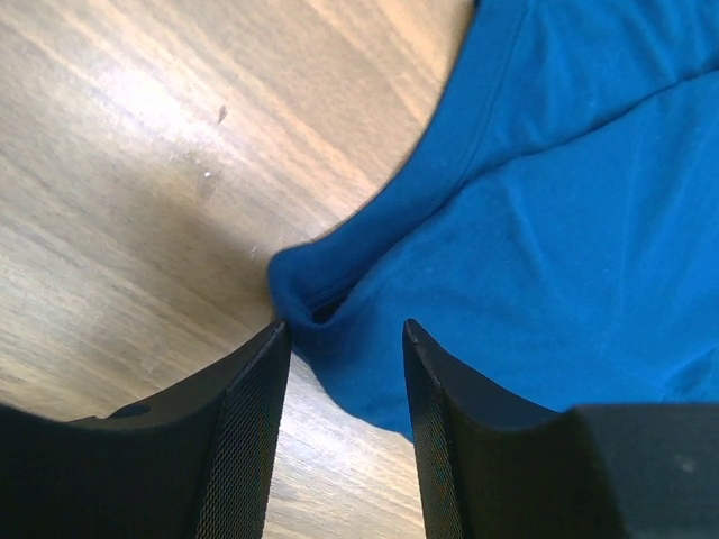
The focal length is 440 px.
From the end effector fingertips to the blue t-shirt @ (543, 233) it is 109 mm.
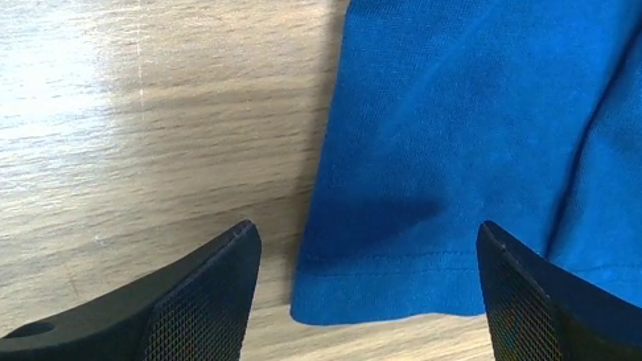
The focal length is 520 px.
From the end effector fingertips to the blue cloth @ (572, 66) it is 78 mm.
